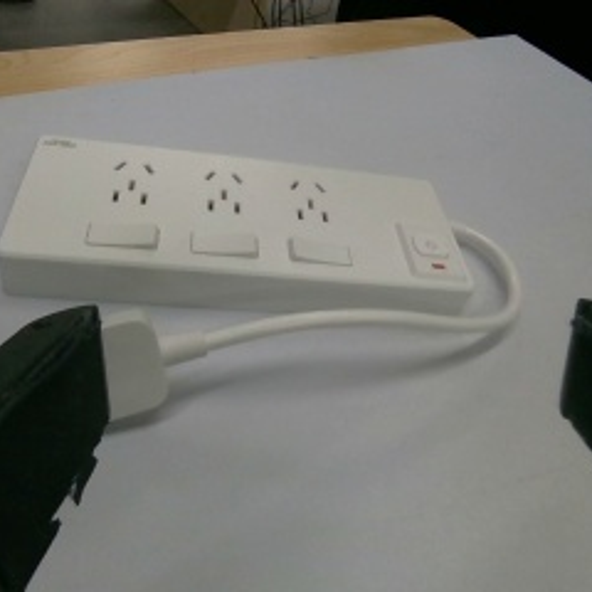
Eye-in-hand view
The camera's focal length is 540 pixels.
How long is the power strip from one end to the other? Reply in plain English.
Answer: Somewhere around 20.9 cm.
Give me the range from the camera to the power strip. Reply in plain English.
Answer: Around 23.4 cm.
